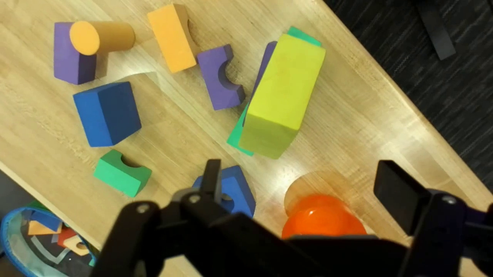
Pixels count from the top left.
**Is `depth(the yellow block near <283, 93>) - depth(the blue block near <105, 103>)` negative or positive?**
negative

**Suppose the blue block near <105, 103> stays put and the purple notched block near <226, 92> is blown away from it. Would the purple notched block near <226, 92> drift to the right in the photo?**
yes

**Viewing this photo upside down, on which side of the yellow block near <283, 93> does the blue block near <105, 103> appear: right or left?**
right

